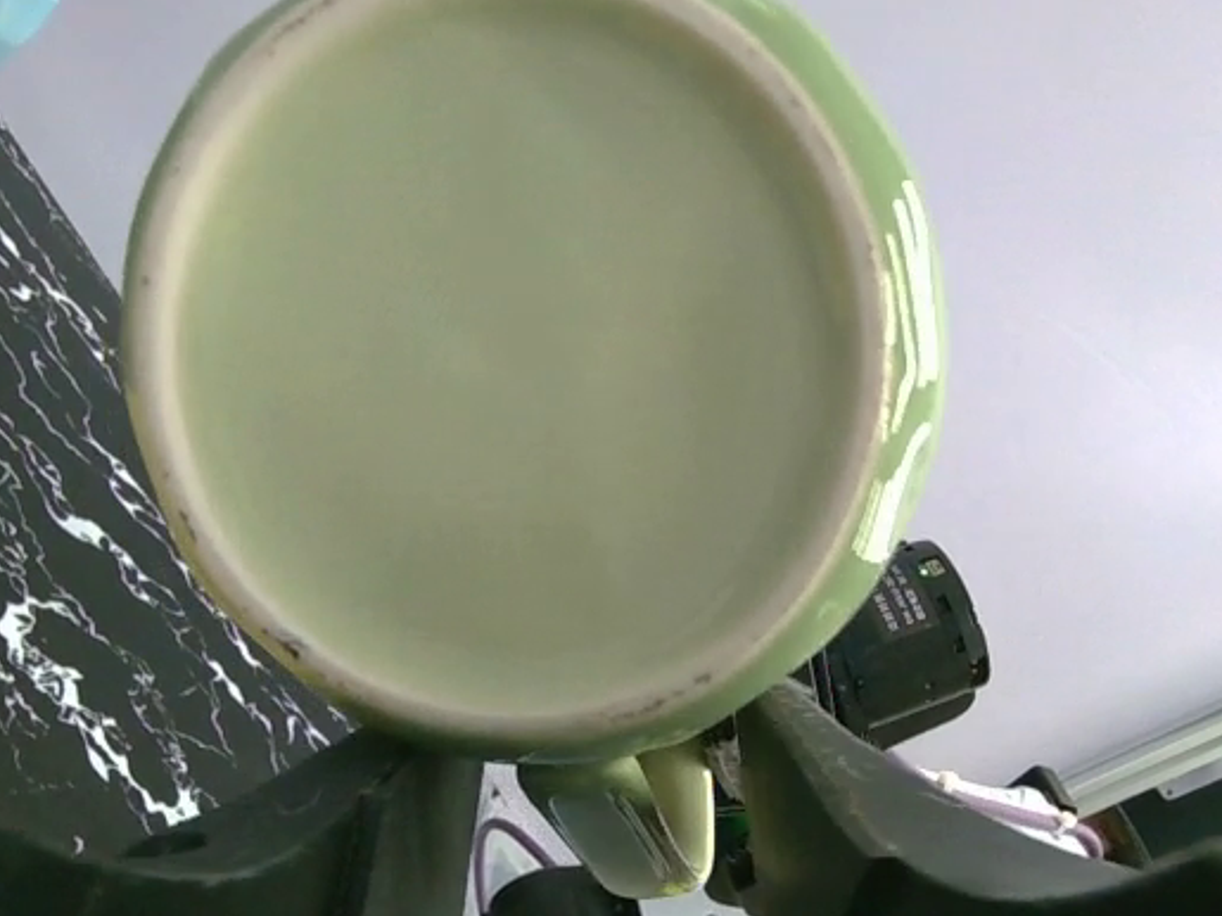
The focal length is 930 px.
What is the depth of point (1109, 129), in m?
0.62
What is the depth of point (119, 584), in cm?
46.0
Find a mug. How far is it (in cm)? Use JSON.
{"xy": [535, 323], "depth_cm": 10.3}
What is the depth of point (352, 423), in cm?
10.3
